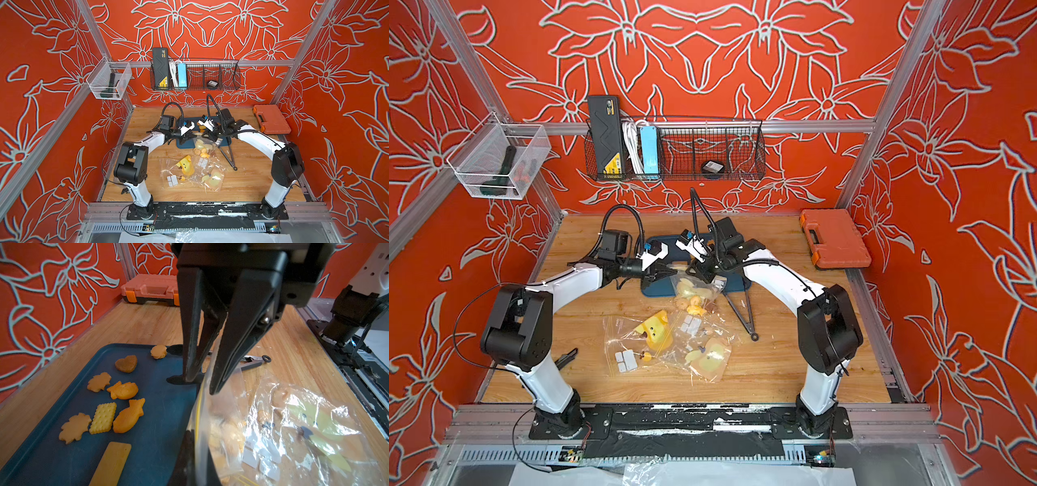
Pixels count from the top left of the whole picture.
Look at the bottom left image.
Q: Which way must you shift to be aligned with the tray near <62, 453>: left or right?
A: Left.
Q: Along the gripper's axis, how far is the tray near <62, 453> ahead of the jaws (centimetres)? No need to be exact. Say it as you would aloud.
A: Six centimetres.
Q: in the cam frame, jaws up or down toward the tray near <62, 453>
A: Down.
